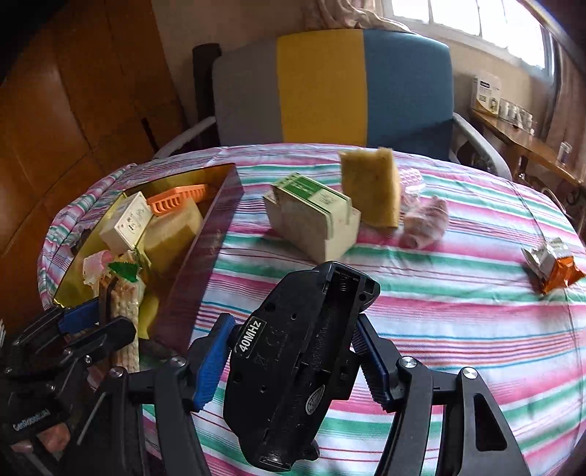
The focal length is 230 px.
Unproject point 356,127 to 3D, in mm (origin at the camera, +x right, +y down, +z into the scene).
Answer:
(259, -527, 781)

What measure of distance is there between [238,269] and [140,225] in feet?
0.684

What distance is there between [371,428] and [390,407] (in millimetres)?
97

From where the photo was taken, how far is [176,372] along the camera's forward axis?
0.066m

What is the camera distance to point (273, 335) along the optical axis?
0.320 feet

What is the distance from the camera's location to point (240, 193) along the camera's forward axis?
0.324 m

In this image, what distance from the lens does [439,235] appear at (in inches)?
8.26

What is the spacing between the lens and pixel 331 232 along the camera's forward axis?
185 millimetres

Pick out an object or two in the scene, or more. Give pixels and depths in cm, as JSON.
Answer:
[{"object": "striped tablecloth", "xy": [458, 311], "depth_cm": 17.2}, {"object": "black remote-style controller", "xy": [293, 370], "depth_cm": 8.8}]

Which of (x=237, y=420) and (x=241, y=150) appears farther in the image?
(x=241, y=150)

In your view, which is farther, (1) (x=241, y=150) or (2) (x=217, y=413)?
(1) (x=241, y=150)

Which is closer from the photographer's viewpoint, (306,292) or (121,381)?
(121,381)

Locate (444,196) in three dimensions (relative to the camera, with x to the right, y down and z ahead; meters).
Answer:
(0.233, -0.093, 0.280)

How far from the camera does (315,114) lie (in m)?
0.802

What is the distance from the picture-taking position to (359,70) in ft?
2.031

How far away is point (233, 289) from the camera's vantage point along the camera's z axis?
8.78 inches

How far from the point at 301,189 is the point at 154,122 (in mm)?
1440

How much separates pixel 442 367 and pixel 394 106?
2.946 feet
